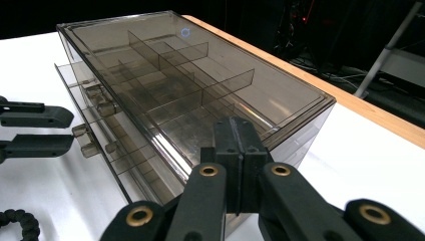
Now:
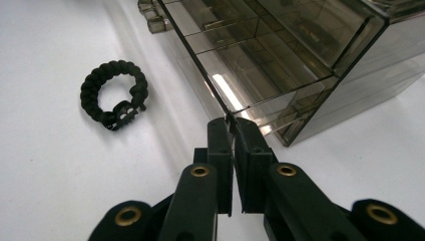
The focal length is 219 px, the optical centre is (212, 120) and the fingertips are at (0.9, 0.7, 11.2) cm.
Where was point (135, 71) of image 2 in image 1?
[24, 220]
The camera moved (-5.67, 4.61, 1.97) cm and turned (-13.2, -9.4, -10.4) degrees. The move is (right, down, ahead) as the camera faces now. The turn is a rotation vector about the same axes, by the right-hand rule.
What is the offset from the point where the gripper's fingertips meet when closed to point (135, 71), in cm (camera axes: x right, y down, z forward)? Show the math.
Match in image 1: (24, 220)
Lens distortion: small
Without the rotation = (24, 220) rotated by (13.2, 9.4, 10.4) degrees = (79, 130)
Disparity in y = 130 - 71 = 59 px
Pixels from centre = 130 - 120 = 10 px
Depth = (focal length · move down - pixels from centre · move ahead) / disparity = (219 · 4.61 - 10 · 1.97) / 59 = (1009.59 - 19.7) / 59 = 989.89 / 59 = 16.8 cm
Right of the camera = (x - centre x) · depth / focal length = (135 - 212) · 16.8 / 219 = -5.9 cm
Down from the camera = (y - centre y) · depth / focal length = (71 - 120) · 16.8 / 219 = -3.8 cm
Offset = (right, down, depth) - fingertips = (-5.9, -3.8, 16.8) - (0.9, 0.7, 11.2) = (-6.8, -4.5, 5.6) cm
Between the fingers? no
